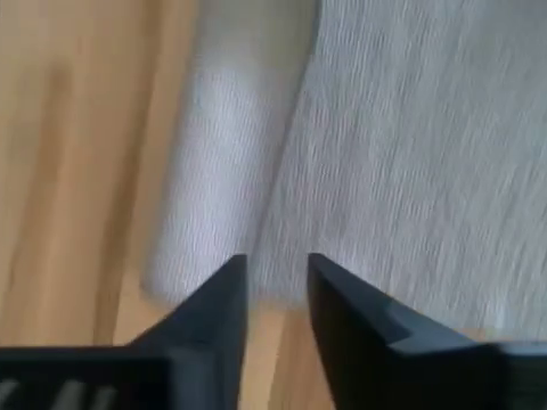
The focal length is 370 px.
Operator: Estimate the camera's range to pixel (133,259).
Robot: It's roughly 18.8 cm from the lens.
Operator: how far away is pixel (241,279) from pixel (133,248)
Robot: Around 12.1 cm.
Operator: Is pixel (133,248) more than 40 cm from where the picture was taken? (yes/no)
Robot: no
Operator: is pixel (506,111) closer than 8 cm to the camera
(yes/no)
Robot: no
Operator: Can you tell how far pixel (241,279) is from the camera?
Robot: Its depth is about 8.7 cm.
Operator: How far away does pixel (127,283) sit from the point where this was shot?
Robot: 18.9 cm, roughly.
